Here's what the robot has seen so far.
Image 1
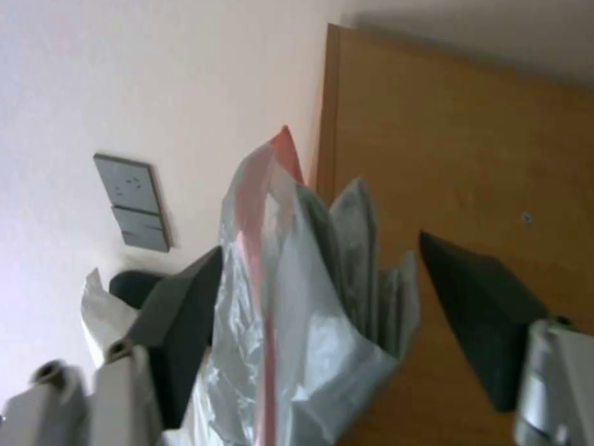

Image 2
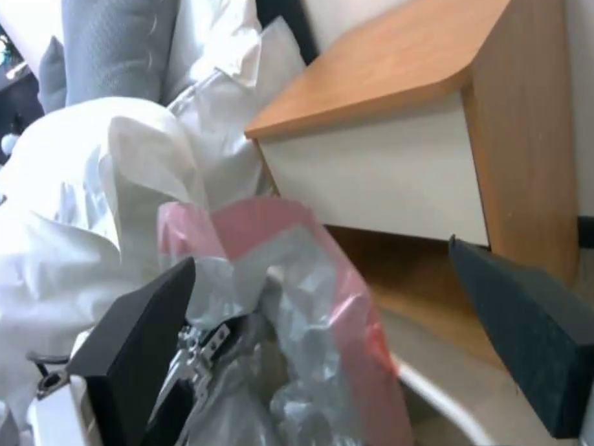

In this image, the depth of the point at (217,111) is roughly 0.62m.
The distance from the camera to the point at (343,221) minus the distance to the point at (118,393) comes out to 0.44m.
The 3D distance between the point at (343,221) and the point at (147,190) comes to 0.29m.
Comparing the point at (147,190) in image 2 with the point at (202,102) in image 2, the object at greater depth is the point at (202,102) in image 2.
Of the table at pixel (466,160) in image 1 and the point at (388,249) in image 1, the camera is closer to the point at (388,249) in image 1.
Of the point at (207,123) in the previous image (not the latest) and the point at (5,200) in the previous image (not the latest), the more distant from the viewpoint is the point at (5,200) in the previous image (not the latest).
